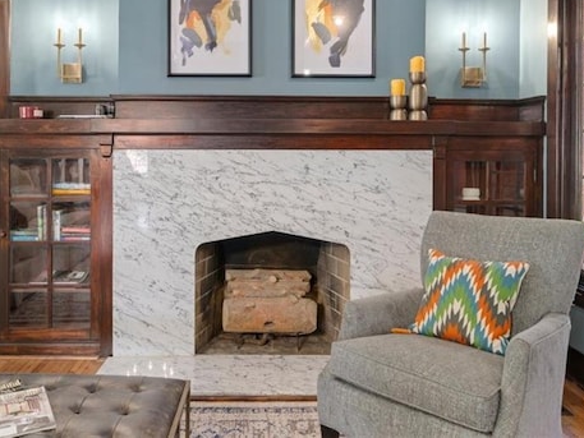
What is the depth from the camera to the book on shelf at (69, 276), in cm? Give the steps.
Edge pixels: (54, 276), (88, 276)
Actual span parallel to the image plane ~ 21.3 cm
Apparent span = 88 - 54 = 34 px
Focal length ~ 520 px
Depth = focal length * actual span / apparent span = 520 * 21.3 / 34 = 325.8 cm
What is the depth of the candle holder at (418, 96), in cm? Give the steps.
Edge pixels: (418, 72), (418, 120)
Actual span parallel to the image plane ~ 30.1 cm
Apparent span = 120 - 72 = 48 px
Depth = focal length * actual span / apparent span = 520 * 30.1 / 48 = 326.1 cm
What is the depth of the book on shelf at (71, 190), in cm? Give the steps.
Edge pixels: (51, 190), (90, 189)
Actual span parallel to the image plane ~ 24.3 cm
Apparent span = sqrt((90 - 51)**2 + (190 - 189)**2) = 39 px
Depth = focal length * actual span / apparent span = 520 * 24.3 / 39 = 324.0 cm
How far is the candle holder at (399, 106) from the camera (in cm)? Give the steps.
Edge pixels: (398, 95), (398, 120)
Actual span parallel to the image plane ~ 16.1 cm
Apparent span = 120 - 95 = 25 px
Depth = focal length * actual span / apparent span = 520 * 16.1 / 25 = 334.9 cm
